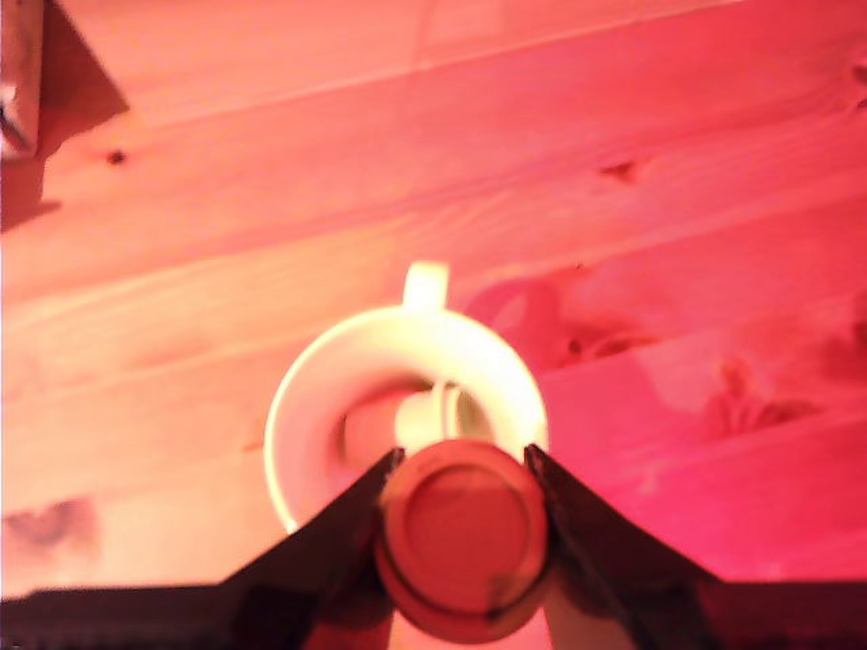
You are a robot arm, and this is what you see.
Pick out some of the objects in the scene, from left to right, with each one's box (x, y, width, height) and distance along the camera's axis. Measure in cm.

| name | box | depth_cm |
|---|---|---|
| wooden block | [0, 0, 43, 160] | 29.8 |
| white mug | [264, 263, 285, 269] | 21.0 |

